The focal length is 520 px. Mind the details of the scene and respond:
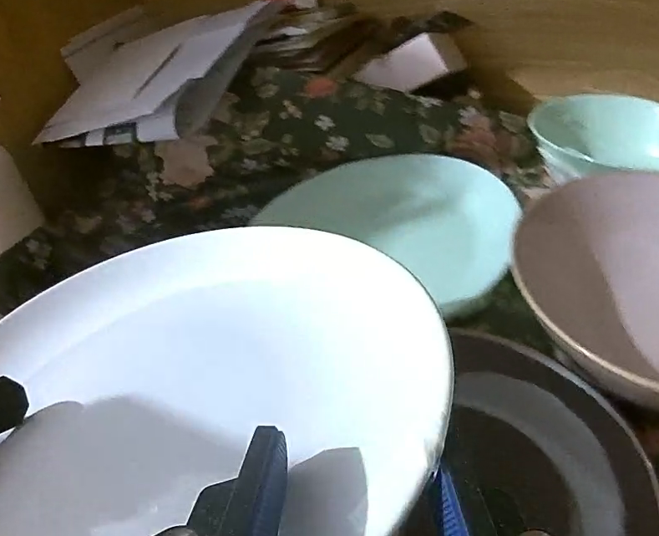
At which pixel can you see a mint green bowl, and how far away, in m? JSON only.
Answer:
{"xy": [633, 142], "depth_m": 0.341}

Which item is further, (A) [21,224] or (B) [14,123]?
(B) [14,123]

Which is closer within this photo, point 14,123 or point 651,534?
point 651,534

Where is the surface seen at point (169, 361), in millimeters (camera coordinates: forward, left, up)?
(169, 55, -31)

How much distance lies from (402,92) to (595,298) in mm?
201

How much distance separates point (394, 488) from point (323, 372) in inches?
1.87

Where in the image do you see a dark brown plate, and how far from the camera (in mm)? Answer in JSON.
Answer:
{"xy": [575, 435], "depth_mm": 175}

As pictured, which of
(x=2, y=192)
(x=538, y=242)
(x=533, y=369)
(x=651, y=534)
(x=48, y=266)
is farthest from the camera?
(x=48, y=266)

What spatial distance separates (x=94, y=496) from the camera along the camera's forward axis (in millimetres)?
136

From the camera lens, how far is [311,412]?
0.436 feet

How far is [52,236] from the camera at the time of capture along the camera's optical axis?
0.386 m

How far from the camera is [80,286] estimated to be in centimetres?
19.9

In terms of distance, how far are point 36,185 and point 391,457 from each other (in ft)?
1.447

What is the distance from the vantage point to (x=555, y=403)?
0.186 metres

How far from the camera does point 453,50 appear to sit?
381 mm

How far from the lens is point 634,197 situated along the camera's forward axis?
0.783 ft

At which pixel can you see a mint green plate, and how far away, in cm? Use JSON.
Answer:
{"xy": [408, 226], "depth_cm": 33.4}

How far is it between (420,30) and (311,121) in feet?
0.352

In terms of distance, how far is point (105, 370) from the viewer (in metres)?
0.175

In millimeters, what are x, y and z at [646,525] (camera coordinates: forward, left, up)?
(134, -108, -85)
